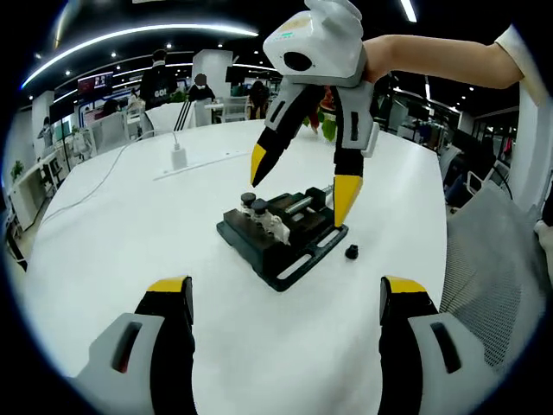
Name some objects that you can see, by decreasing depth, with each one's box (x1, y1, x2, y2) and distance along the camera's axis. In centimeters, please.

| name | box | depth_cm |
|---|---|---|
| white office chair | [220, 97, 248, 123] | 300.1 |
| green potted plant | [170, 90, 188, 103] | 247.1 |
| white office chair | [193, 99, 212, 127] | 103.2 |
| white power adapter | [171, 140, 188, 171] | 40.3 |
| small black knob | [345, 245, 359, 259] | 22.3 |
| small black knob | [241, 193, 256, 208] | 21.1 |
| small black knob | [251, 199, 268, 214] | 20.0 |

